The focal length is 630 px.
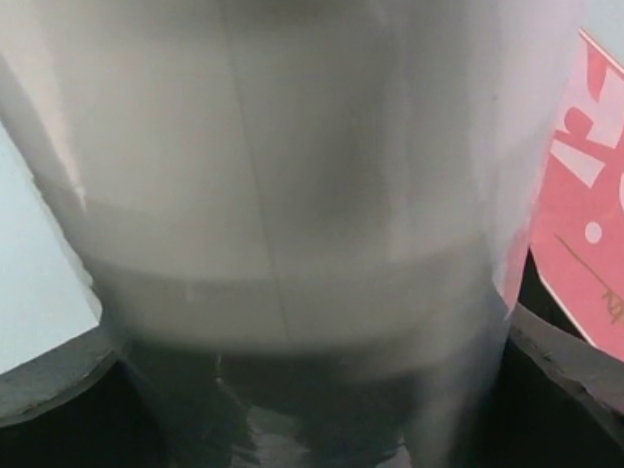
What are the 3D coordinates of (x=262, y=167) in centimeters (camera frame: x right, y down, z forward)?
(-0.5, -0.6, 6.1)

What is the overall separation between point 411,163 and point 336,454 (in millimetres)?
46

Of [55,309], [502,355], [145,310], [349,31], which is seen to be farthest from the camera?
[55,309]

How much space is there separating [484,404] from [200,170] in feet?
0.223

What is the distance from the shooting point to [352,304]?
0.073m

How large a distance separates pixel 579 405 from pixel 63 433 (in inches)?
2.33

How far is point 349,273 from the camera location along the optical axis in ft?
0.231

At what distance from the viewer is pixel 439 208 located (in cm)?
7.1

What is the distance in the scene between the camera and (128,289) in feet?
0.244

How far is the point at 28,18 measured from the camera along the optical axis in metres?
0.053

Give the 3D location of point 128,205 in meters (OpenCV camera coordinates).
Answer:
(-0.019, -0.003, 0.064)

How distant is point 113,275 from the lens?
73 mm

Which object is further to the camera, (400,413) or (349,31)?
(400,413)

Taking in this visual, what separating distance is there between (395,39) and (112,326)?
0.177 ft

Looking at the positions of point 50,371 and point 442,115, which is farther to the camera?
point 50,371

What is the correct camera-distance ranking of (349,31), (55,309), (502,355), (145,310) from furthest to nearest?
(55,309) > (502,355) > (145,310) > (349,31)

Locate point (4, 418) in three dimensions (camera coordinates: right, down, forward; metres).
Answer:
(-0.032, 0.019, 0.067)

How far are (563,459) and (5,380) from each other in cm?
7.3

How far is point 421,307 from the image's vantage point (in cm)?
7.8

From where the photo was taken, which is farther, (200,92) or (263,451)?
(263,451)

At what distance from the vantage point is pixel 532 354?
0.092m

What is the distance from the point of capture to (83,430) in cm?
7.8
